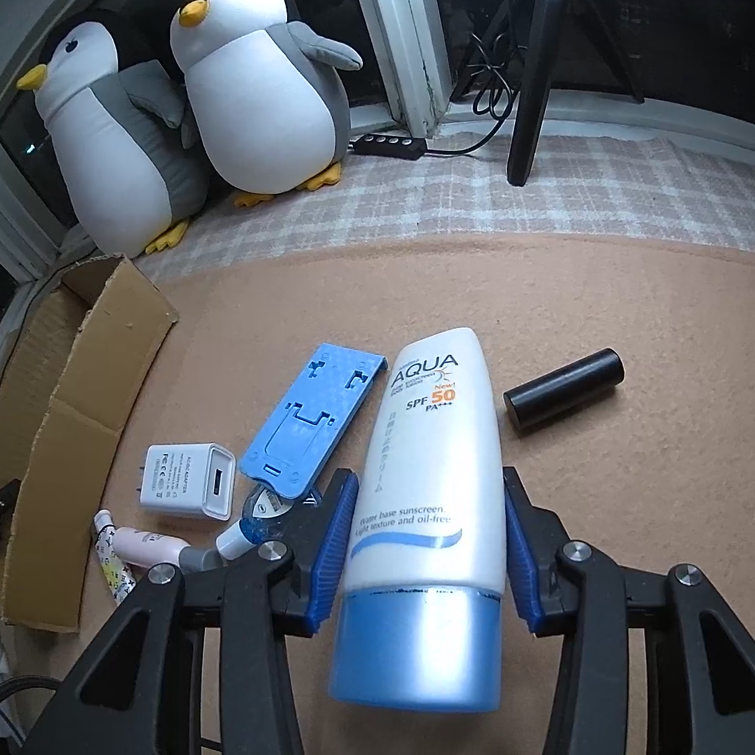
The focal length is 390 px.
Prompt: In a photo editor, should I drag the black cylinder located at (578, 383) left or right to bring it horizontally closer to the white AQUA sunscreen tube?
Response: Left.

Prompt: After a horizontal flip of the picture, would the white charger sit further to the right or left than the white AQUA sunscreen tube?
Response: Right.

Prompt: Would the white charger have to shift left in the image to move horizontally toward the black cylinder located at (578, 383)?
Response: No.

